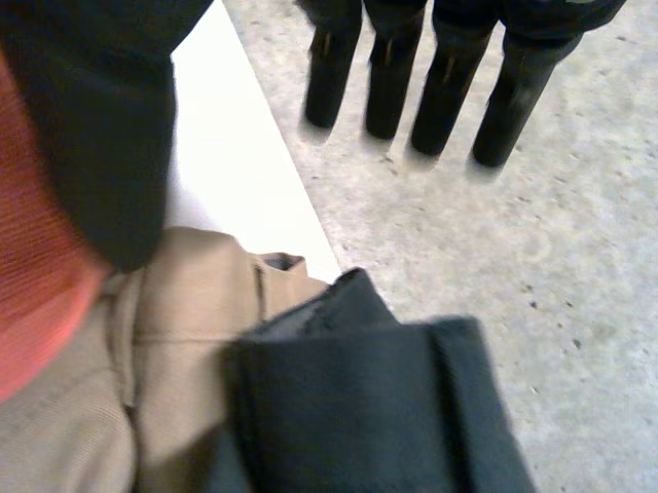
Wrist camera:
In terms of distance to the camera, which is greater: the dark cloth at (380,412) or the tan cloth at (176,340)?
the tan cloth
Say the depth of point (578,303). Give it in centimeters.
around 48cm
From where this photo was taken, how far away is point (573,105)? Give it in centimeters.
around 43cm
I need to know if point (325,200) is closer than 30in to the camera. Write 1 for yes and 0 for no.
1
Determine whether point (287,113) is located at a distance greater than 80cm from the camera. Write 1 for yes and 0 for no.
0
